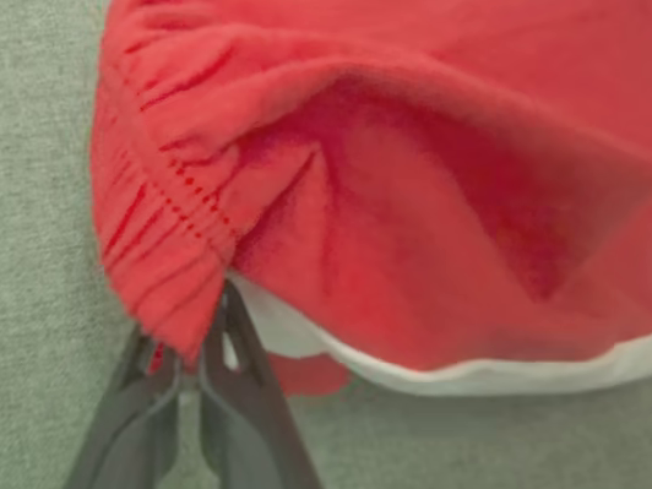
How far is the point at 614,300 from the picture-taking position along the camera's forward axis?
163 millimetres

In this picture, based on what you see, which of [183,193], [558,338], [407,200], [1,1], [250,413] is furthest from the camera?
[1,1]

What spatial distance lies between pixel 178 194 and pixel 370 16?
62 millimetres

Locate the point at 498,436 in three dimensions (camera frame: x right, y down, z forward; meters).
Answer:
(0.039, 0.045, 0.149)

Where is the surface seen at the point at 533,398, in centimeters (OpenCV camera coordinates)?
(4.9, 3.8, 15.7)

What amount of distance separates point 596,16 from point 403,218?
67 millimetres

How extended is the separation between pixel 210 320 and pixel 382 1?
0.270 ft

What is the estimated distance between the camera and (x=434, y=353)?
129mm

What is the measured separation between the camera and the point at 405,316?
12.6 cm

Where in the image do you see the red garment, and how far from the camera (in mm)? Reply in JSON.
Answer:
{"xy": [477, 94], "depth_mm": 119}

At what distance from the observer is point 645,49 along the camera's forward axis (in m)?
0.150

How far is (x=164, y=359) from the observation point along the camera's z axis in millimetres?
86

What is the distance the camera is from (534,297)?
14.7 cm

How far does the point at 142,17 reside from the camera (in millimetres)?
112

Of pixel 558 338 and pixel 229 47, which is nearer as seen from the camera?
pixel 229 47

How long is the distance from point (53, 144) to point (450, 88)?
9.6cm

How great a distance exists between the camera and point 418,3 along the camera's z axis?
5.37 inches
